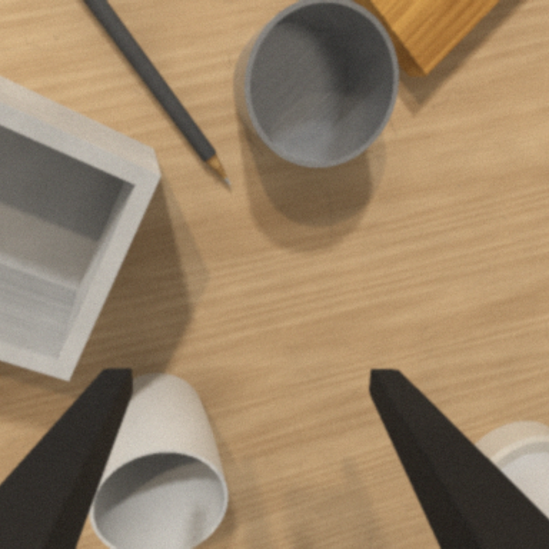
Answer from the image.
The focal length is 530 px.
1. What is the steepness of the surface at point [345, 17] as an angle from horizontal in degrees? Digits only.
86
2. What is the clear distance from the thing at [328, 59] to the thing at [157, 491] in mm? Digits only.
138
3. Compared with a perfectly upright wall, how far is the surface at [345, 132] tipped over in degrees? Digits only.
4
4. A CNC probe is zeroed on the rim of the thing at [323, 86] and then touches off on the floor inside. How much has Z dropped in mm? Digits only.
45
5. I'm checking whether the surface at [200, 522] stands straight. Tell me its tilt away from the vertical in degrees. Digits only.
1
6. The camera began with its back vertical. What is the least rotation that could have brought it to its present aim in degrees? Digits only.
65
